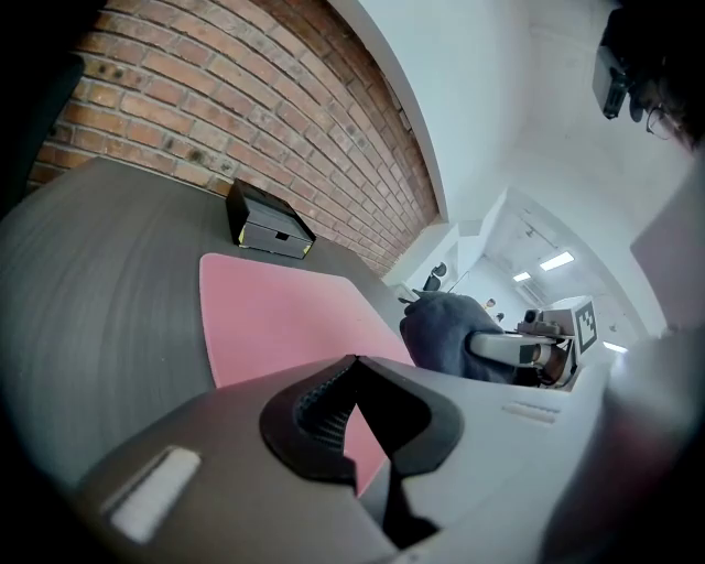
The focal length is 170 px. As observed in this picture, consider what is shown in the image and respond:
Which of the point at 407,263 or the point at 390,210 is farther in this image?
the point at 407,263

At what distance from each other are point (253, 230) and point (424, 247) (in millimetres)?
1384

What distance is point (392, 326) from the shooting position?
52.0 cm

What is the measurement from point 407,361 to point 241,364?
379 mm

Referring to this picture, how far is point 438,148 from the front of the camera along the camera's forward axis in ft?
2.04

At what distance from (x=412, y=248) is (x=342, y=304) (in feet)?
4.02

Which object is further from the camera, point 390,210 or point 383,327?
point 390,210

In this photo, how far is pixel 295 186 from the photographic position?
21.70 inches

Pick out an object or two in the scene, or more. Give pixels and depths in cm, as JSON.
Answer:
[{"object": "cloth", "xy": [447, 329], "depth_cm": 15.2}, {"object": "small black box", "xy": [269, 224], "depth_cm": 35.3}]

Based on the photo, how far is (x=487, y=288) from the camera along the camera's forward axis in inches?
168.48

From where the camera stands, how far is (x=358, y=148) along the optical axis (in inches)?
22.60

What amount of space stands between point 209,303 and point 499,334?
35.0 cm

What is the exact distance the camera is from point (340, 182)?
2.126ft

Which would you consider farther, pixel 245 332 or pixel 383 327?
pixel 383 327

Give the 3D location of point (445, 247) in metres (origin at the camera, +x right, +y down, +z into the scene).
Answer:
(0.887, -0.301, 1.489)

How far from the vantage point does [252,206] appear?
36.7cm

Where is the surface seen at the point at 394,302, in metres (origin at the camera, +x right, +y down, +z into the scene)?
(0.188, 0.112, 0.752)

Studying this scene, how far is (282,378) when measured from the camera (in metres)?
0.07
